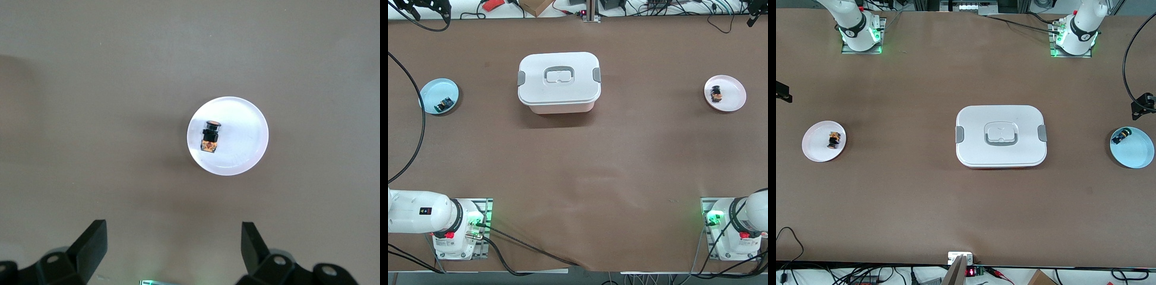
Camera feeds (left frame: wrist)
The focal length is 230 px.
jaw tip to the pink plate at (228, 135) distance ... 39 centimeters
